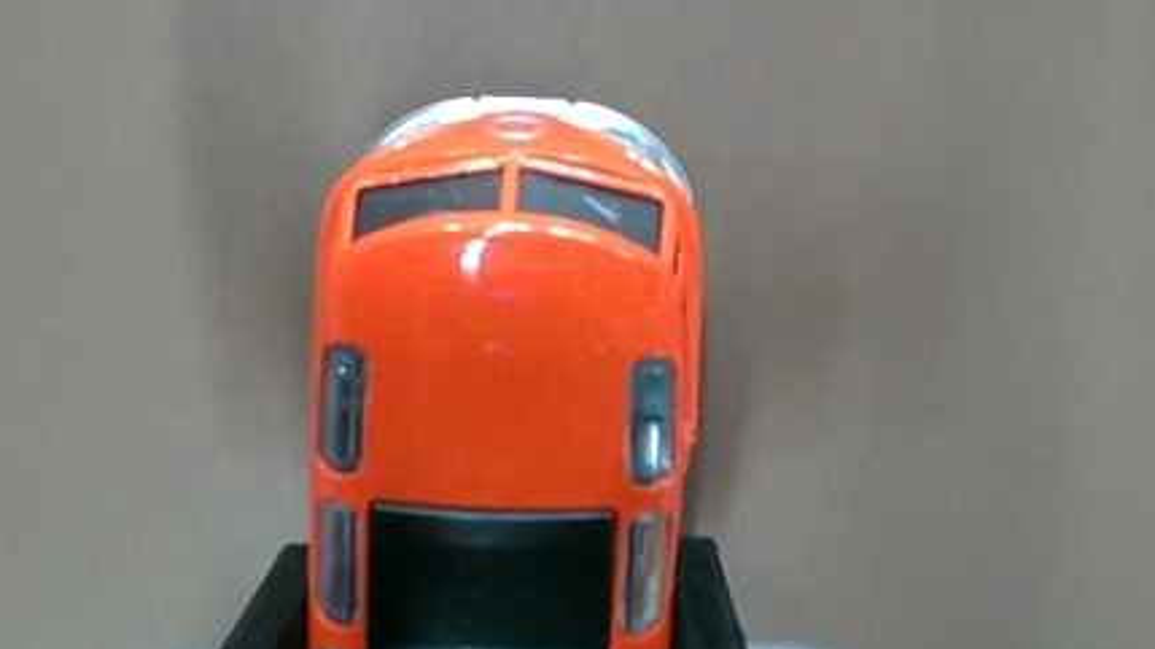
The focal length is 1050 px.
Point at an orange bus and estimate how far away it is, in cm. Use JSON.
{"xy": [507, 321], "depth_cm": 11.1}
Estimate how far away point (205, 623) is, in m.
0.173
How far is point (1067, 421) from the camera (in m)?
0.171
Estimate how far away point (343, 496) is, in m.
0.114
